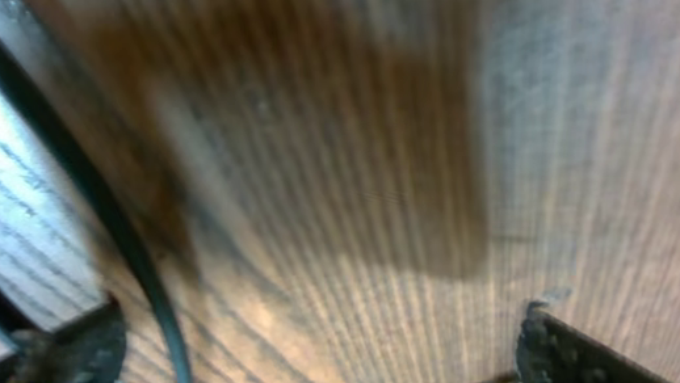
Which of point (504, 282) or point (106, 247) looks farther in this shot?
point (504, 282)

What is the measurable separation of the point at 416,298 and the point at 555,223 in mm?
37

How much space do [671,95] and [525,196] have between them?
32 millimetres

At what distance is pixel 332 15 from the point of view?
0.061m

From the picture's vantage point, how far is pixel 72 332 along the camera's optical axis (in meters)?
0.075

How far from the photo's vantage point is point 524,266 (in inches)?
4.28

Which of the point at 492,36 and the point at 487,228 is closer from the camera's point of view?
the point at 492,36

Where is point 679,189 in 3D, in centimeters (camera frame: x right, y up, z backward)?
(7.8, 0.1, -10.0)

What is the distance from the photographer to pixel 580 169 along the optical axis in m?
0.090

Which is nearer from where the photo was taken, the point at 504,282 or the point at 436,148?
the point at 436,148

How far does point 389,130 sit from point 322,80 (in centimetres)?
1.6

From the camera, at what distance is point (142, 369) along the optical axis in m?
0.108

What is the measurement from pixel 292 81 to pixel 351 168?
21 mm

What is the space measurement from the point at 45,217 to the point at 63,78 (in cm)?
2.8

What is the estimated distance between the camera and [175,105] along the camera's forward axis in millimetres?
65

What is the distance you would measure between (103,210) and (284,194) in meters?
0.033

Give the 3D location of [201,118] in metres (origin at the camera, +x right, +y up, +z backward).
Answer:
(-0.022, 0.012, -0.067)

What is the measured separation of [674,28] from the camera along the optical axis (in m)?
0.073

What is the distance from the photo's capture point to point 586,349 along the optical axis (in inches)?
2.94

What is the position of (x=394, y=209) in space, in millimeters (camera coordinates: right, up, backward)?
(11, -4, -88)

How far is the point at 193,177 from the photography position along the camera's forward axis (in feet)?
0.243
